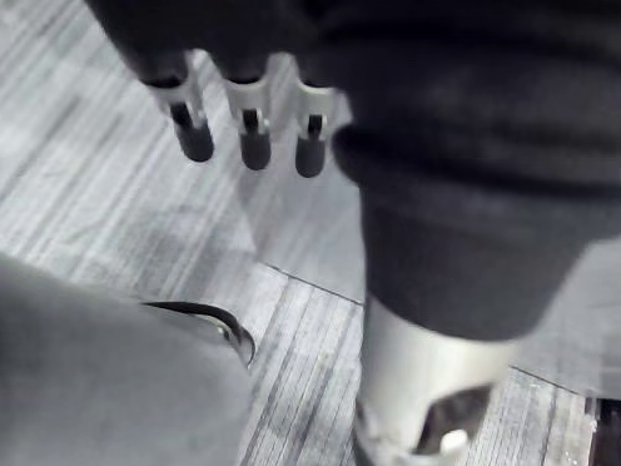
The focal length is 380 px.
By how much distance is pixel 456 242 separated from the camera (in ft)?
0.257

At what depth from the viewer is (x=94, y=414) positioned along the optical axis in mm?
122

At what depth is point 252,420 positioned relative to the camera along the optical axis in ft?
1.561

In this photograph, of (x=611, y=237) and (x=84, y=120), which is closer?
(x=611, y=237)

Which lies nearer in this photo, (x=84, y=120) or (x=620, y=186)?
(x=620, y=186)

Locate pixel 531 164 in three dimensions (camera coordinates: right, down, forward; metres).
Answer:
(0.038, -0.012, 0.068)

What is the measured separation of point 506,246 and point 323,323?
1.529 feet

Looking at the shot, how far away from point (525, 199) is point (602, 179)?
0.014 m

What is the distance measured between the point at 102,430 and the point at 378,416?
95mm

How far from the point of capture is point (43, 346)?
4.19 inches

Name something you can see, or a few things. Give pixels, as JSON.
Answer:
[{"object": "floor", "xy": [29, 107]}]

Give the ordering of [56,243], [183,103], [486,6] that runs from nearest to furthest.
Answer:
[486,6] → [183,103] → [56,243]

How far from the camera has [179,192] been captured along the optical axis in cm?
53.8

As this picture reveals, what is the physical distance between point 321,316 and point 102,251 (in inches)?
12.26

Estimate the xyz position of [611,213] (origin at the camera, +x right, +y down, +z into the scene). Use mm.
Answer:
(55, -4, 72)

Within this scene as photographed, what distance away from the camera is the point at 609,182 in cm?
7.1

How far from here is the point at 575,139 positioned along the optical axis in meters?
0.065

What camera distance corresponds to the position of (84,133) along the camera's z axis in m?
0.536
